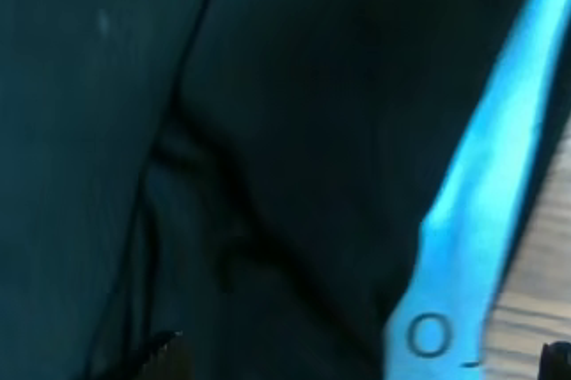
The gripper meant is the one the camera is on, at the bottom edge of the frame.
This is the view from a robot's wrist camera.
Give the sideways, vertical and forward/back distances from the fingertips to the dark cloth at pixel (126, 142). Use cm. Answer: The fingertips need to go 6.8cm left, 0.4cm up and 7.8cm forward.
